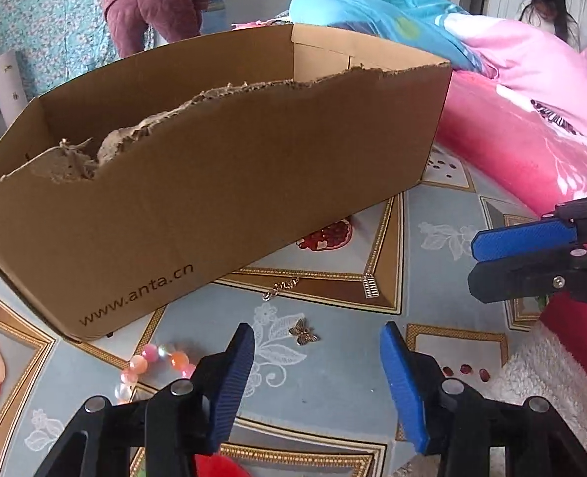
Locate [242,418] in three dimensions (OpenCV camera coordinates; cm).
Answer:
(-2.6, 8.5, 12.6)

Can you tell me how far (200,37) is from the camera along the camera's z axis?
0.26 m

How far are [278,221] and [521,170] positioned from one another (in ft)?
0.95

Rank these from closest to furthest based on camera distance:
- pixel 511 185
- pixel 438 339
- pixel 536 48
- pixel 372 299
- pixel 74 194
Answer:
pixel 74 194
pixel 438 339
pixel 372 299
pixel 511 185
pixel 536 48

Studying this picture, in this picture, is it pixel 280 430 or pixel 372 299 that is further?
pixel 372 299

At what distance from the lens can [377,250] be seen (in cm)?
19.9

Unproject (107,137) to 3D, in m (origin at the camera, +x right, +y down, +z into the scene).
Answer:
(-0.075, -0.041, 0.101)

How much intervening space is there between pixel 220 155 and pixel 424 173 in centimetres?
18.8

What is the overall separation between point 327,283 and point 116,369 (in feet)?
0.45

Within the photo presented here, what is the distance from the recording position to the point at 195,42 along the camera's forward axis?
26.3cm

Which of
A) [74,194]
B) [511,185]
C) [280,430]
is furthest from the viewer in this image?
[511,185]

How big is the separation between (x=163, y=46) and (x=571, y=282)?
1.195 feet

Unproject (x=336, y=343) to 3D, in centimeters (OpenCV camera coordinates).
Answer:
(2.2, 5.5, 15.3)

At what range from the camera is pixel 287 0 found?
176.4 centimetres

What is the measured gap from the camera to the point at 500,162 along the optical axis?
11.39 inches

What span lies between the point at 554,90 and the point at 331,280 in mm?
549

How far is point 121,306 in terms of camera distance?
0.15m

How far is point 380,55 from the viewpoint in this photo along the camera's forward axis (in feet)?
0.73

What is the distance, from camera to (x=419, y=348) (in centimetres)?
14.8

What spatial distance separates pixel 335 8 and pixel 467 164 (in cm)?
38.4

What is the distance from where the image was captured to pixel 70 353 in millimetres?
144

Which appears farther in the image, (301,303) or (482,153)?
(482,153)
